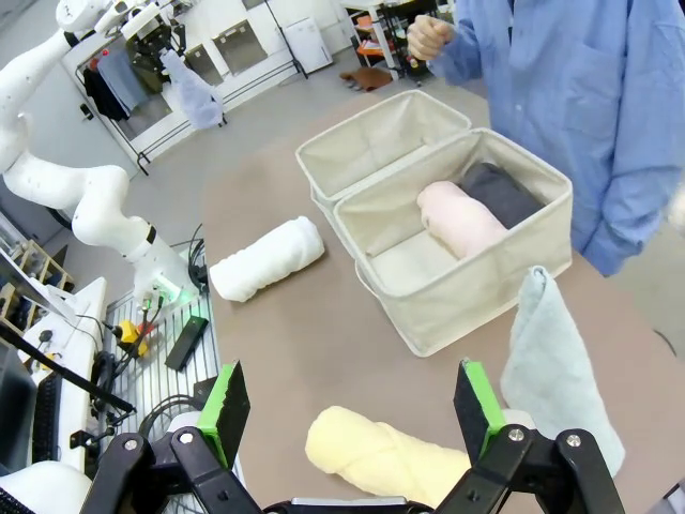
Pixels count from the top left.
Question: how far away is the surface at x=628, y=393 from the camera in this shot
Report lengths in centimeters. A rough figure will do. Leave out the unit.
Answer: 37

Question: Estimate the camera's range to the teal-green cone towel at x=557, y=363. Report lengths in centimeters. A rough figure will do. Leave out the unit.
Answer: 31

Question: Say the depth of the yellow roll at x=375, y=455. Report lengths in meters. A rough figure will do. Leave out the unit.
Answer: 0.38

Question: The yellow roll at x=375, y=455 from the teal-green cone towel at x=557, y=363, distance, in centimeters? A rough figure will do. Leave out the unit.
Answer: 21

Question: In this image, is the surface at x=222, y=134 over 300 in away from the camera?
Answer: no

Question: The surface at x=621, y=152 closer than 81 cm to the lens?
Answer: yes

